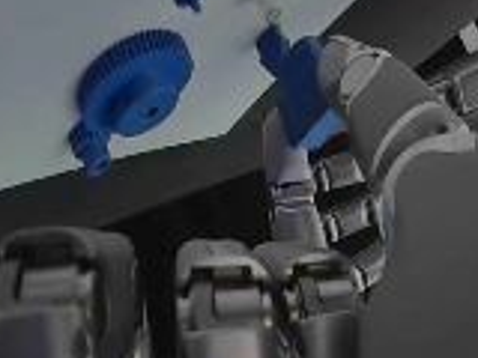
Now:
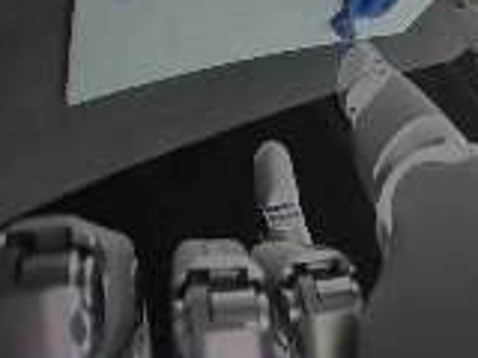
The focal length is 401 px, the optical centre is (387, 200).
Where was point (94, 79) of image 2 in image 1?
out of view
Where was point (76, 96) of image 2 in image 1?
out of view
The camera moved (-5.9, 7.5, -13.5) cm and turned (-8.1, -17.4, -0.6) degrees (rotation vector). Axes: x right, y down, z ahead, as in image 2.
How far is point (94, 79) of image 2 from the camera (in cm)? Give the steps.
Same point in image 1: out of view, so can't triangulate
Estimated depth ~ 20.1 cm
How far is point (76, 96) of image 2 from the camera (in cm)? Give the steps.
Same point in image 1: out of view, so can't triangulate
Estimated depth ~ 20.1 cm
